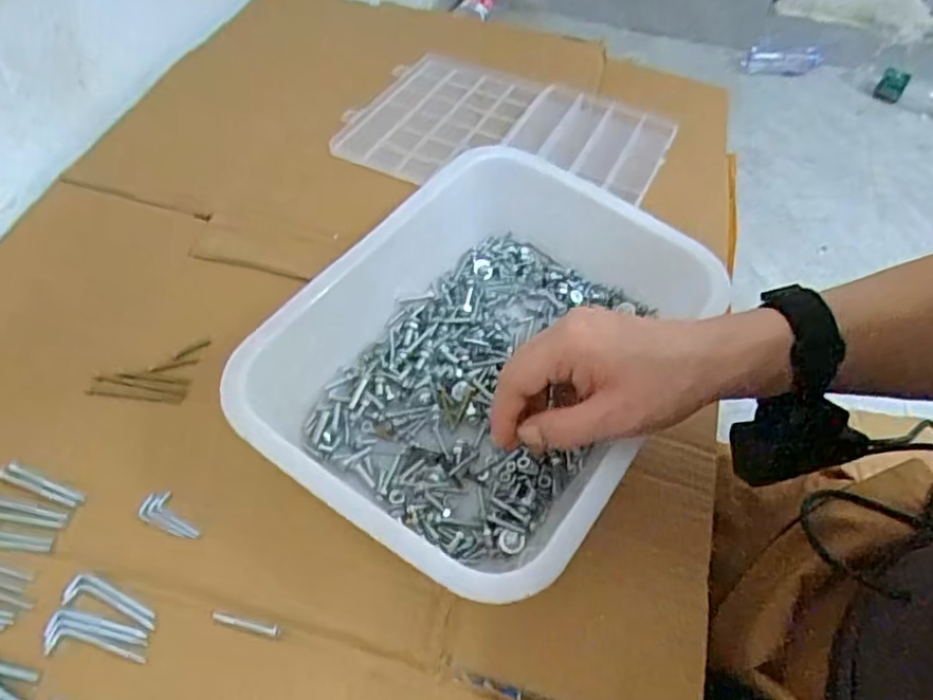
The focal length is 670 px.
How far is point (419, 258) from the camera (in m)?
0.396
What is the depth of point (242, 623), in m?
0.358
